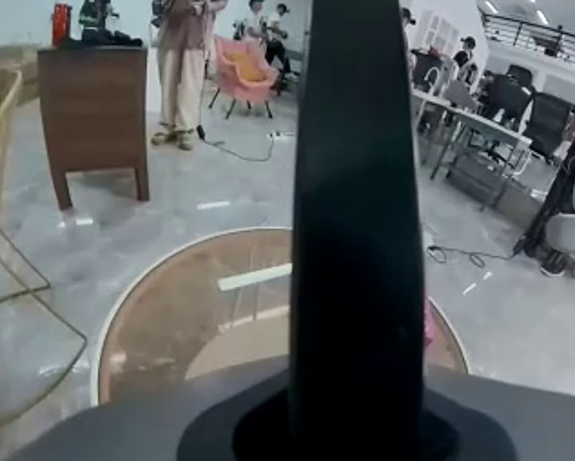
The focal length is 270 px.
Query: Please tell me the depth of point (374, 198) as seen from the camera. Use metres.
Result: 0.08 m
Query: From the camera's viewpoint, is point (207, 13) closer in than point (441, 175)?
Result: Yes
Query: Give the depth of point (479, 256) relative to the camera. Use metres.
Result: 1.54 m
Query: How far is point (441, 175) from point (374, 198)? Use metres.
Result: 3.21 m
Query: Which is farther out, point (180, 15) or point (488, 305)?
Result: Point (180, 15)
